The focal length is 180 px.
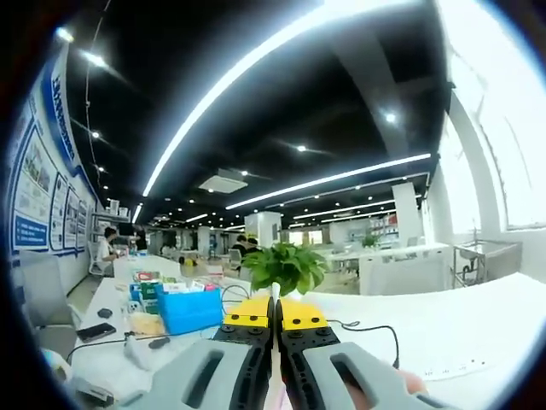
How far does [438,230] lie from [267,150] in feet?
15.877

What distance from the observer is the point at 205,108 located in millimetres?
1717

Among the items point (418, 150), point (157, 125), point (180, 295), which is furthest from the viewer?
point (418, 150)

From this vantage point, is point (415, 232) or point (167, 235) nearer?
point (415, 232)

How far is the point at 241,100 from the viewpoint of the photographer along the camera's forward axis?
2047 mm

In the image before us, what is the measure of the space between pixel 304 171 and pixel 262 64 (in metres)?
2.580

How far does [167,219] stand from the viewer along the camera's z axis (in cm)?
510.7

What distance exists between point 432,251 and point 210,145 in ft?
13.144

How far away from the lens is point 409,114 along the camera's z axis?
79.54 inches

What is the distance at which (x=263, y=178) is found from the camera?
4161 millimetres

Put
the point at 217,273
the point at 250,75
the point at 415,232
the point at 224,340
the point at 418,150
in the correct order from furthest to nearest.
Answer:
1. the point at 415,232
2. the point at 418,150
3. the point at 250,75
4. the point at 217,273
5. the point at 224,340

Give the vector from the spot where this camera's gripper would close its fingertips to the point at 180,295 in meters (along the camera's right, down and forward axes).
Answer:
(-0.341, 0.215, 0.338)

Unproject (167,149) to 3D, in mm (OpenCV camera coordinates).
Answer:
(-1914, -1016, 2426)

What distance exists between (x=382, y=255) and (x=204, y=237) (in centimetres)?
452.4

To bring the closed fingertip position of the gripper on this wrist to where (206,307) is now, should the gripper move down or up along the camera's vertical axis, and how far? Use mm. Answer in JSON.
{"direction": "down", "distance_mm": 280}

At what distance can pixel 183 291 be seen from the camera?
1.570 feet

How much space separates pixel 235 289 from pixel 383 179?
14.976ft

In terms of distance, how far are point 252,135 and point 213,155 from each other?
0.970 m

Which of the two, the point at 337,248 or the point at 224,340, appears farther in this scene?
the point at 337,248

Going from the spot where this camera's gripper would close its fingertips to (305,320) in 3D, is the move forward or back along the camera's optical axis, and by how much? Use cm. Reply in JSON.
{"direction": "back", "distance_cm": 5.1}

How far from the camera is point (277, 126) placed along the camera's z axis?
2.614m

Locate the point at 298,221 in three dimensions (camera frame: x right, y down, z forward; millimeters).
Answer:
(409, 285, 5001)

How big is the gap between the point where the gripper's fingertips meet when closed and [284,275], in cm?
58.2

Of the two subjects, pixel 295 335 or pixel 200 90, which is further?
pixel 200 90

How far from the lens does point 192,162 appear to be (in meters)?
3.353

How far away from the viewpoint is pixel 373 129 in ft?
8.309

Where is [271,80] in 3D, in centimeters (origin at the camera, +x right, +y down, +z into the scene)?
(-14.1, -157.8, 177.3)
